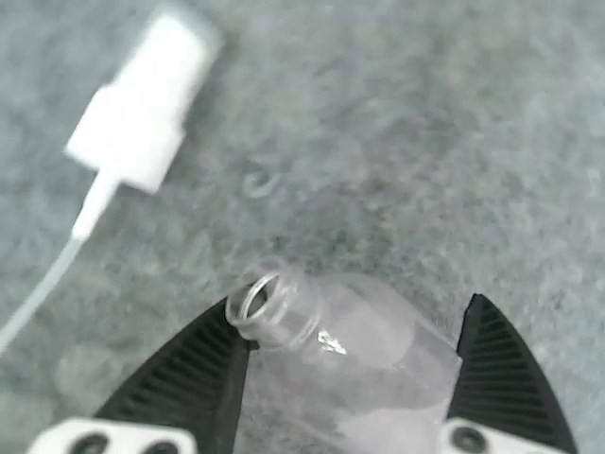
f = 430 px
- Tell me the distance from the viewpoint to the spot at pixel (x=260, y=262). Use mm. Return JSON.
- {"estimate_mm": 136}
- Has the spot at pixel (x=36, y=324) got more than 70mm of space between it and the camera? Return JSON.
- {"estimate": true}
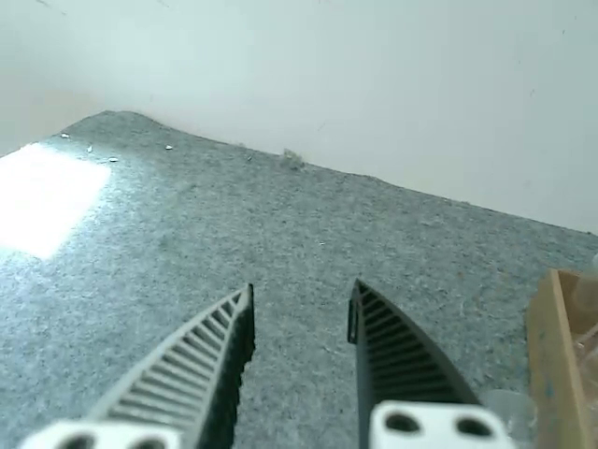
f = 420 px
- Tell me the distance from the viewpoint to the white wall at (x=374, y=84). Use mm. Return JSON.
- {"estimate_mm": 449}
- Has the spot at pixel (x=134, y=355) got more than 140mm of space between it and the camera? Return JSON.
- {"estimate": true}
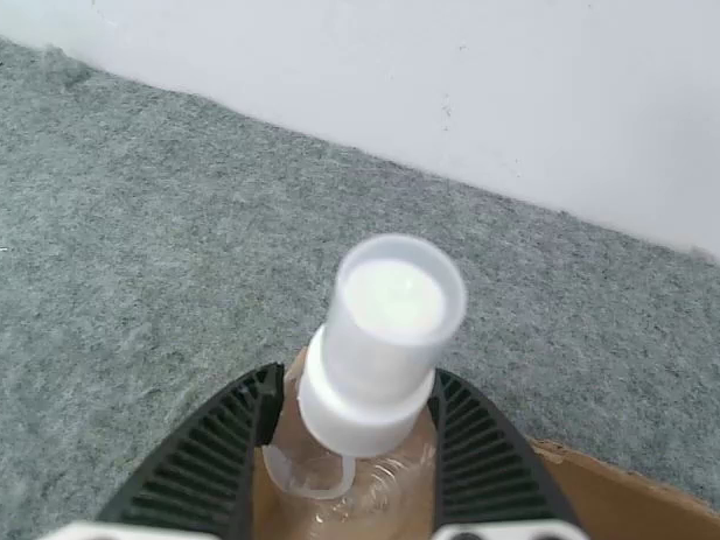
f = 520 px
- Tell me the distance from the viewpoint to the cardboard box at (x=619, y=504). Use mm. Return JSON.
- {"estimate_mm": 172}
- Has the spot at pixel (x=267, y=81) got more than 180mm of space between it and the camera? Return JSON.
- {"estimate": true}
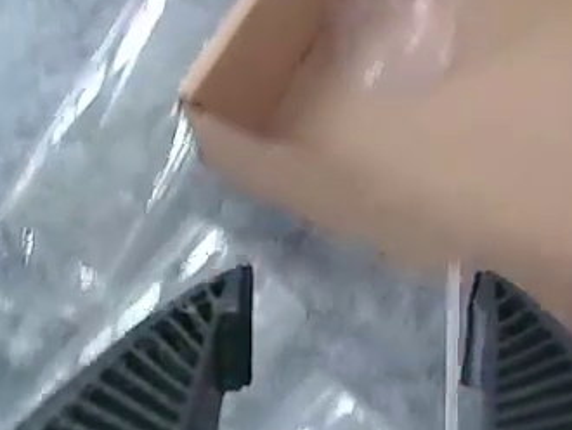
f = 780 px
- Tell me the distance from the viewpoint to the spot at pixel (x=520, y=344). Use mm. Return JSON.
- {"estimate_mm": 110}
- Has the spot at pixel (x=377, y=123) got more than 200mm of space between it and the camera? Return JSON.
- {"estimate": true}
